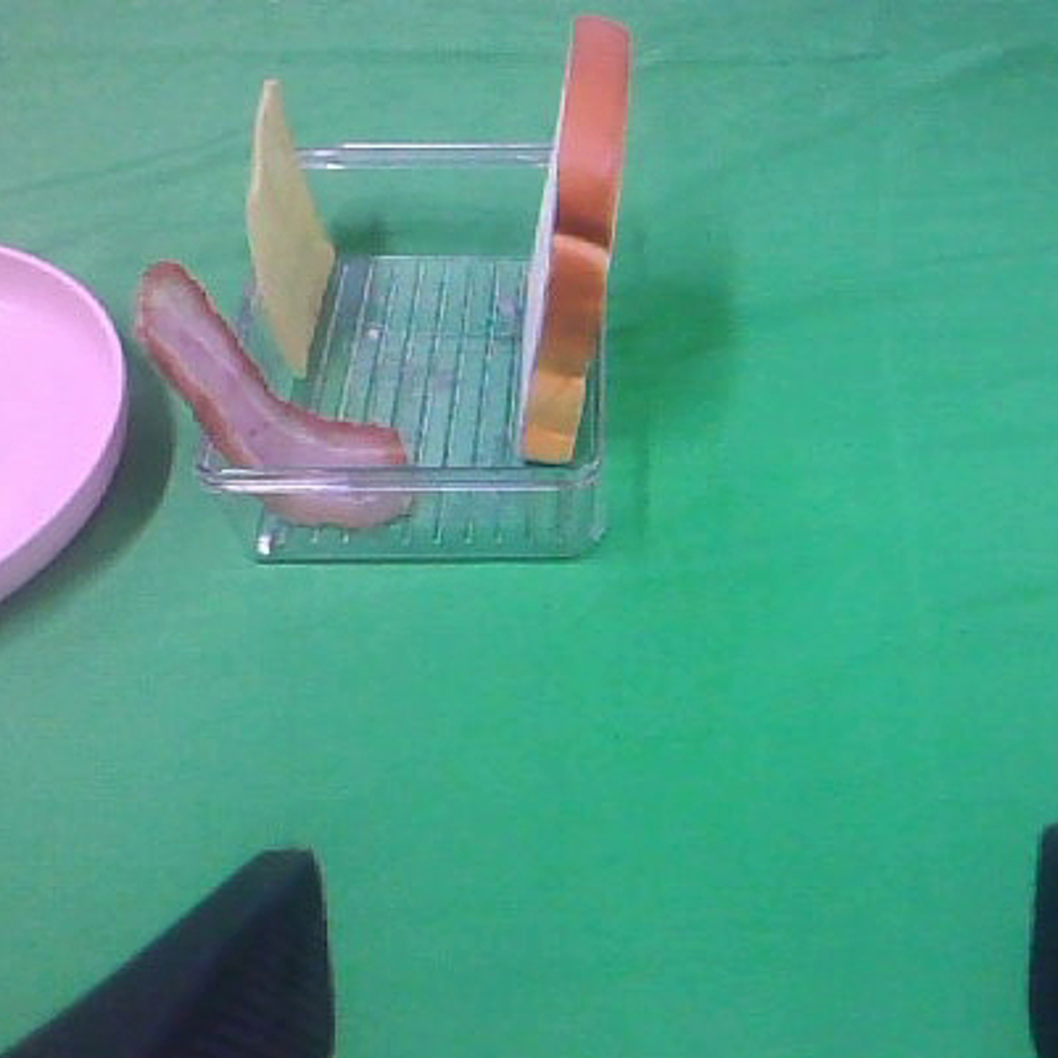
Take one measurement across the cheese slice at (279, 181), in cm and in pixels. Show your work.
Physical span ≈ 9.7 cm
Opposite edges: (262, 89), (310, 348)
Apparent span = √((310 - 262)² + (348 - 89)²) = 263 px
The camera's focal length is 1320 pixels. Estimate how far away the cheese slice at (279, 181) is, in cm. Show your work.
Distance = focal length · physical span / apparent span = 1320 · 9.7 / 263 = 48.7 cm
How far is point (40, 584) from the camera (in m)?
0.456
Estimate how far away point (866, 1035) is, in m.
0.358
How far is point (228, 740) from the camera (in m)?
0.417
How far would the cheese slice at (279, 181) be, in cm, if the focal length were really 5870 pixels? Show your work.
Distance = focal length · physical span / apparent span = 5870 · 9.7 / 263 = 216.5 cm
